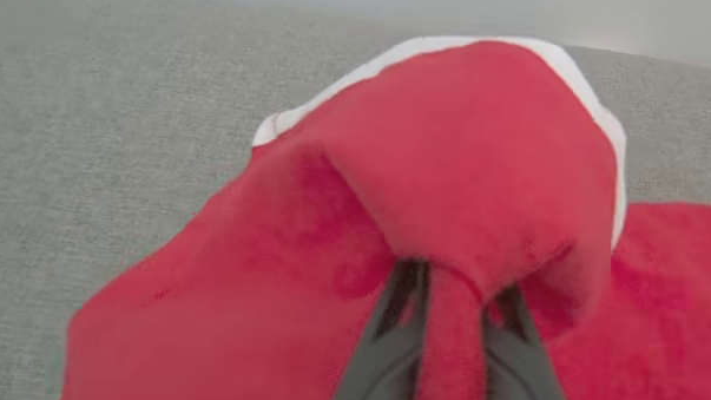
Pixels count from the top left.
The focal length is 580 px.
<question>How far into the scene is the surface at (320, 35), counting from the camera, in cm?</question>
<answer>31.3cm.</answer>
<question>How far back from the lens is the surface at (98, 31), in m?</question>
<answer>0.305m.</answer>
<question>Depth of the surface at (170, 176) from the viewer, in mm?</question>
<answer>246mm.</answer>
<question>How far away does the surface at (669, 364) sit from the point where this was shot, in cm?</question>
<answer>18.0cm.</answer>
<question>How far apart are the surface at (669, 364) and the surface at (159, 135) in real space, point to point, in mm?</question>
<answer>216mm.</answer>
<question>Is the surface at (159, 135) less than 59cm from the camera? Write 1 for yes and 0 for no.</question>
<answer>1</answer>
